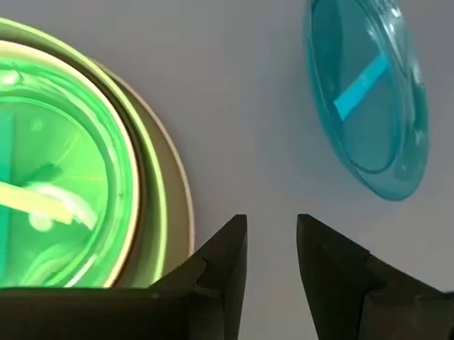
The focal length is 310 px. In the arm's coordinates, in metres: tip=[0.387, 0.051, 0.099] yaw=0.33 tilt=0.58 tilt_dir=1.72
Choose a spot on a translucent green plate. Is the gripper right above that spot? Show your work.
Translucent green plate: at (22, 179)
Spot straight below the gripper: (239, 233)
Offset right in the picture ≈ -0.137 m
Offset up in the picture ≈ 0.031 m
Picture right, in the arm's axes = (cos(yaw), sin(yaw)) = (cos(0.33), sin(0.33)) = (0.946, 0.324)
Picture up, in the arm's axes = (-sin(yaw), cos(yaw)) = (-0.324, 0.946)
Move = offset right × picture right + offset up × picture up = -0.137 × (0.946, 0.324) + 0.031 × (-0.324, 0.946) = (-0.140, -0.015) m
New position = tip + move = (0.387, 0.051) + (-0.140, -0.015) = (0.247, 0.036) m
Length of the move = √((-0.140)² + (-0.015)²) = 0.141 m
Lined up (within 0.02 m)? 0.141 ≥ 0.02, so no
